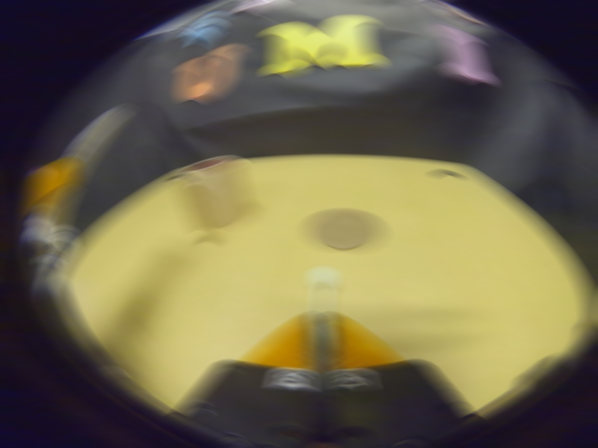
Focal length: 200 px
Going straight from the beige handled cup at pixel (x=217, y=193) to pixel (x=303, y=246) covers 6 inches.
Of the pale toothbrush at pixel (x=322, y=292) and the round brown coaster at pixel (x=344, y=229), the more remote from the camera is the round brown coaster.
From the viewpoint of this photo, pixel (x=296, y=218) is 11 inches away.
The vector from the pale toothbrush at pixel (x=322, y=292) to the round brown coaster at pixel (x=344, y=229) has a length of 4 inches.
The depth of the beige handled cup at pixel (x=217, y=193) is 10 inches.
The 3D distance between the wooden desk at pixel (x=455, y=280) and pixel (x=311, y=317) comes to 6 inches.
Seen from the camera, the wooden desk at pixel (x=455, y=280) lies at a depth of 6 inches.
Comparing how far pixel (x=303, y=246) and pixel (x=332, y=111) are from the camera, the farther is pixel (x=332, y=111).
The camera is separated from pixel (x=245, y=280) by 8 inches.
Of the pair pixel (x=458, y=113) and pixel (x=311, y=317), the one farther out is pixel (x=458, y=113).
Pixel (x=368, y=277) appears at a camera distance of 7 inches.
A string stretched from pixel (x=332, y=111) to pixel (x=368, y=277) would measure 21 inches.
